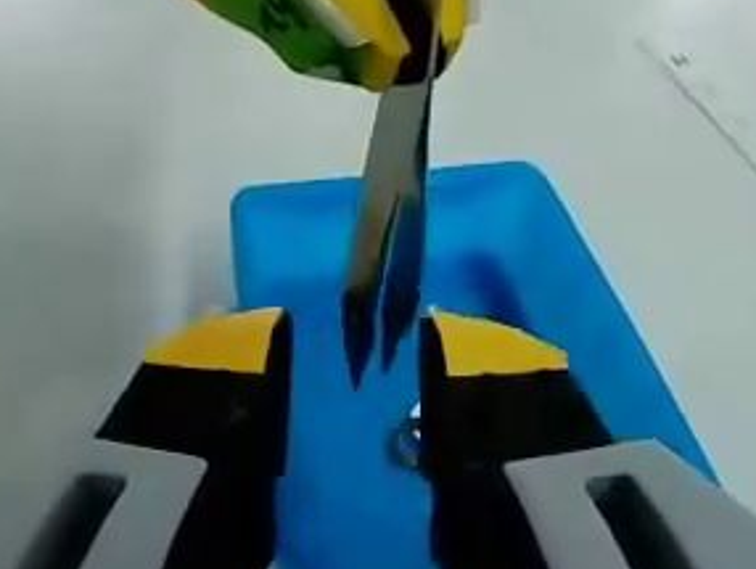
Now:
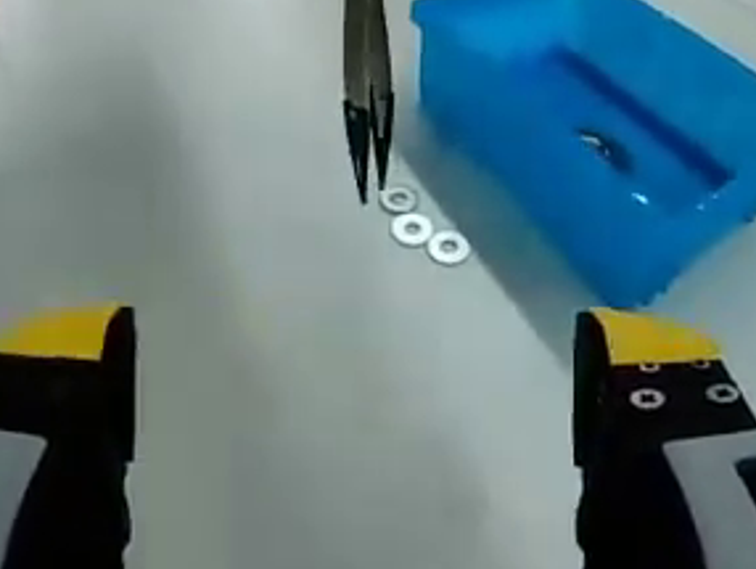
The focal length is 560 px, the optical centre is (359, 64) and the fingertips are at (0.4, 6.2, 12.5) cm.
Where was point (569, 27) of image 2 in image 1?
[507, 240]
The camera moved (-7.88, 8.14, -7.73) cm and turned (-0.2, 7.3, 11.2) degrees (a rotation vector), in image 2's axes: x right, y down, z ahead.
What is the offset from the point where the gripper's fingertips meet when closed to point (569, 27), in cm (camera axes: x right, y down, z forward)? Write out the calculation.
In image 1: (507, 240)
Lens distortion: small
With the camera's turn undone = (507, 240) rotated by (0.2, -7.3, -11.2) degrees = (463, 209)
Parallax in y = 209 − 27 = 182 px
Pixels from centre = 209 − 64 = 145 px
Depth = (focal length × move down − pixels from centre × move ahead) / parallax = (560 × 8.14 − 145 × (-7.73)) / 182 = (4558.4 − (-1120.85)) / 182 = 5679.25 / 182 = 31.2 cm
Right of the camera ≈ 12.4 cm
Down from the camera ≈ -2.2 cm
Offset = (right, down, depth) − fingertips = (12.4, -2.2, 31.2) − (0.4, 6.2, 12.5) = (12.0, -8.4, 18.7) cm
If I closed now, would that point be between the fingertips? no
